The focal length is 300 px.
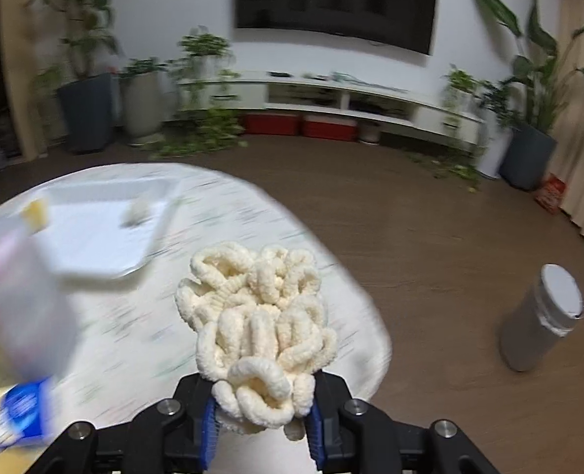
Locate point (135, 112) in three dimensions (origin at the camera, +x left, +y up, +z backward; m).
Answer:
(0.931, 0.800, -1.578)

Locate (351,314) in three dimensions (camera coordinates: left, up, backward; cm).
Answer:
(-5.5, -7.0, -26.9)

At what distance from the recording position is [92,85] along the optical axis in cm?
140.8

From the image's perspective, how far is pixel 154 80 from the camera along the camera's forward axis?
1.53 metres

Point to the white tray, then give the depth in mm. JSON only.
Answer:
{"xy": [101, 248], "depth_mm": 314}

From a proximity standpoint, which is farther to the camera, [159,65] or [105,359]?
[159,65]

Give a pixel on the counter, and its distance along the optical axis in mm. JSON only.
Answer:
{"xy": [141, 342], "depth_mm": 225}

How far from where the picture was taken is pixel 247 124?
186.5 cm

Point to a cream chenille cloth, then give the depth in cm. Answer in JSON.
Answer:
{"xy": [257, 317], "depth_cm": 10.2}

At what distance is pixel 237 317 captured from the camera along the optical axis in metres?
0.10

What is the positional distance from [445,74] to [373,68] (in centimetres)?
55.7

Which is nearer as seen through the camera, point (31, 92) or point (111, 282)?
point (111, 282)

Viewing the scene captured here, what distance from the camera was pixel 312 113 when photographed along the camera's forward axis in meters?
1.87

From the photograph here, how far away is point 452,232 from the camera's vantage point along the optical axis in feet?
4.18

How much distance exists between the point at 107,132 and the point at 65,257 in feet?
6.26

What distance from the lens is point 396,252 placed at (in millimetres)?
1112

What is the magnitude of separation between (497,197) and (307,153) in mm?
1310

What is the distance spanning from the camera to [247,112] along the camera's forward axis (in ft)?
5.96

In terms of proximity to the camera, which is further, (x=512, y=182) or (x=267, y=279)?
(x=512, y=182)

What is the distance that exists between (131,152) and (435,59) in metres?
2.18
